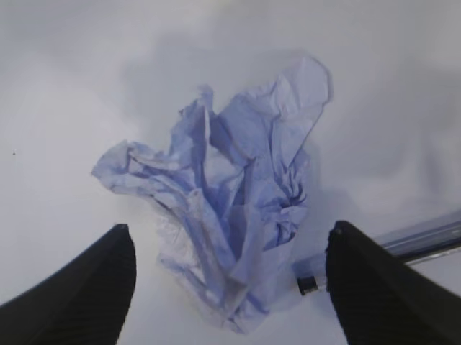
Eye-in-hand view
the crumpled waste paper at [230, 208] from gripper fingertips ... 0.9 cm
